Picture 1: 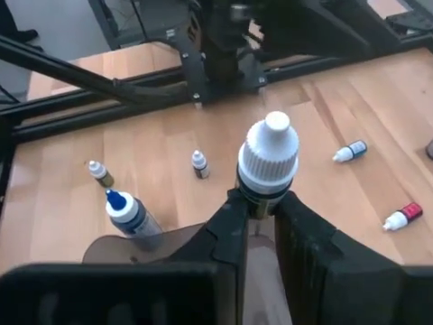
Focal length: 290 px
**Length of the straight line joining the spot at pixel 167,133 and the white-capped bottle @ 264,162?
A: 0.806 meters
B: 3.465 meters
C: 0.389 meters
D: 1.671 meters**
C: 0.389 meters

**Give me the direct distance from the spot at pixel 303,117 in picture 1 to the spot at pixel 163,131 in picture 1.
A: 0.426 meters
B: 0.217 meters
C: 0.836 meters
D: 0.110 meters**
B: 0.217 meters

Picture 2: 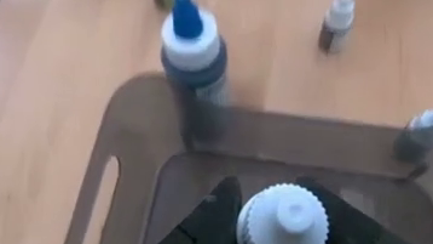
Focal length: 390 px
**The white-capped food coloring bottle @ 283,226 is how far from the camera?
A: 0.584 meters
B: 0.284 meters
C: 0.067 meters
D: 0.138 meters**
C: 0.067 meters

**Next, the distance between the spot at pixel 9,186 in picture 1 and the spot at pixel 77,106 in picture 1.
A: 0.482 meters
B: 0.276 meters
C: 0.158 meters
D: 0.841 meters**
C: 0.158 meters

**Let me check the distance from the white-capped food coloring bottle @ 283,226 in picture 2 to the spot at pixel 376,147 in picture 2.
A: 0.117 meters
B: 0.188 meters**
B: 0.188 meters

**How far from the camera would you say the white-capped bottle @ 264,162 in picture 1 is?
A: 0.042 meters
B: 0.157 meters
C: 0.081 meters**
C: 0.081 meters

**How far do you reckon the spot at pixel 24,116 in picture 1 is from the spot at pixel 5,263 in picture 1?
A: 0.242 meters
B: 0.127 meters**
A: 0.242 meters

